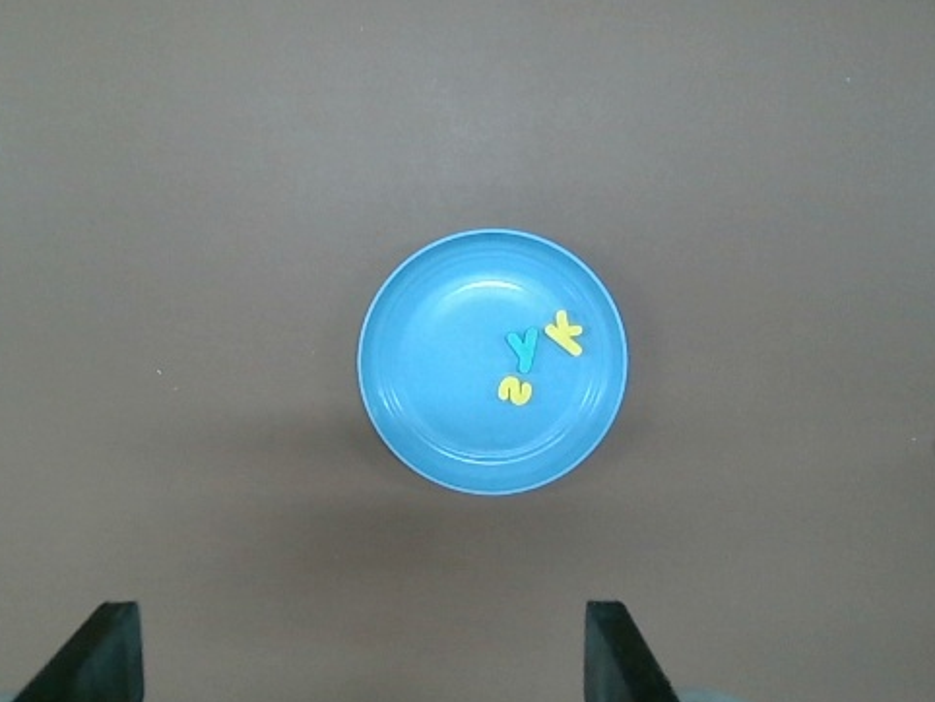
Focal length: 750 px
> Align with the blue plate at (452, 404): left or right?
Right.
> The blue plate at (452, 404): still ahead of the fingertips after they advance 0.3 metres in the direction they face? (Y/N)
Y.
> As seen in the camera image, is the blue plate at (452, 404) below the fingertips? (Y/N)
N.
